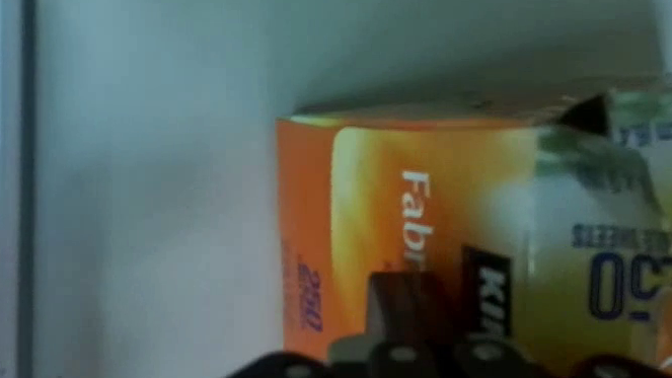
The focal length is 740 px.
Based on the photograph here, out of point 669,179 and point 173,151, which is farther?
point 173,151

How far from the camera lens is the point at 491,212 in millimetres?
146

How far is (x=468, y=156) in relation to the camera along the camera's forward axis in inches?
5.95

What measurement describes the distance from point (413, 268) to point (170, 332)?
11.2cm

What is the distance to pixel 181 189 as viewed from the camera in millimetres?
246

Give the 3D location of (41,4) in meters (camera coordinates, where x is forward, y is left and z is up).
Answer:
(0.221, 0.089, 0.056)

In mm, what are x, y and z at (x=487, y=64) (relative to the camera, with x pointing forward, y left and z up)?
(292, -56, 47)

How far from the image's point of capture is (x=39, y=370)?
23.2 cm

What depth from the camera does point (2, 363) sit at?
222 mm

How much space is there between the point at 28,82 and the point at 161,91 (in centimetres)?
4.1

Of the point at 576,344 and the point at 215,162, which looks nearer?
the point at 576,344

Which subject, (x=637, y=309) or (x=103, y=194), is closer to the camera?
(x=637, y=309)

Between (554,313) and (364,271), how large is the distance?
6.2 centimetres

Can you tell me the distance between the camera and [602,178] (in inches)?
5.52

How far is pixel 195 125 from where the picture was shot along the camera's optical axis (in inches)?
9.66

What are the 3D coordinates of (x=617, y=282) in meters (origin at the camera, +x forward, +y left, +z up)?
(0.137, -0.050, -0.017)

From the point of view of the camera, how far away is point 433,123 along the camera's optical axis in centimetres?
17.1

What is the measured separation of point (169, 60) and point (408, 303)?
13.0cm

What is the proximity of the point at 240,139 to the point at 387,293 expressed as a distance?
0.114 meters

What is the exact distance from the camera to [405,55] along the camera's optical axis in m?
0.276

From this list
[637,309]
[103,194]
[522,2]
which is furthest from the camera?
[522,2]

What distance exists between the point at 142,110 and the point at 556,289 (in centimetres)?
14.9

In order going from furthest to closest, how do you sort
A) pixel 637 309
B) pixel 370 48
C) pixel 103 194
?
pixel 370 48
pixel 103 194
pixel 637 309
